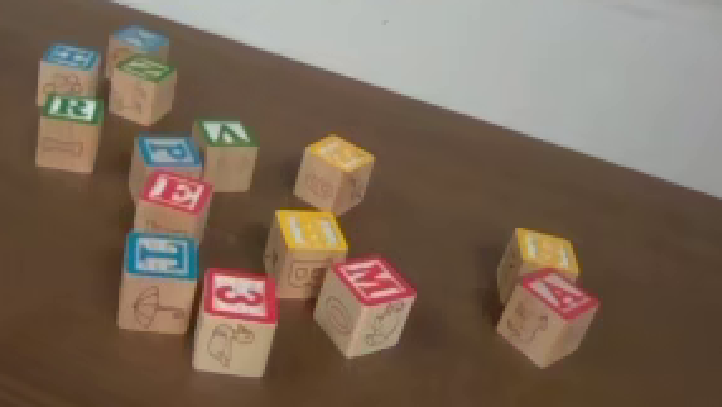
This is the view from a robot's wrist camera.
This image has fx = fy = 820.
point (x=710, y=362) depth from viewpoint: 453 millimeters
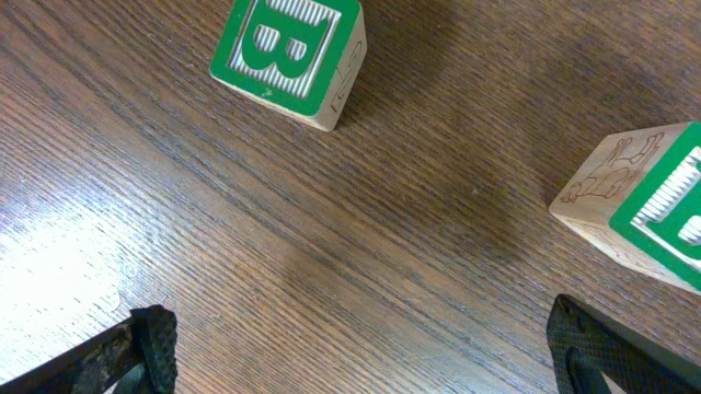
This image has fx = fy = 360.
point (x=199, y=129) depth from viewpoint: 121 millimeters
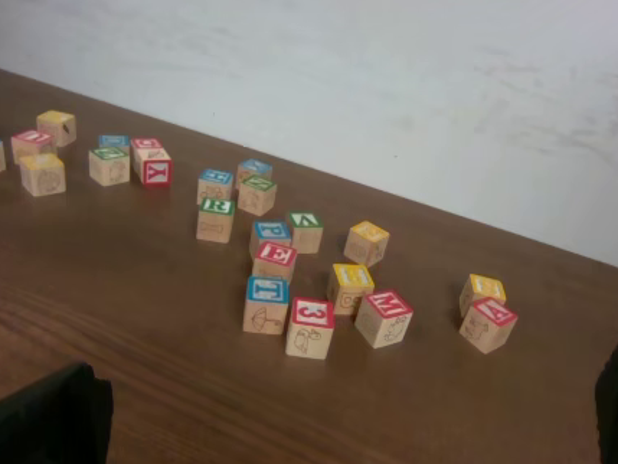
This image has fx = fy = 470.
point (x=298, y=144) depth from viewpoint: 645 millimeters
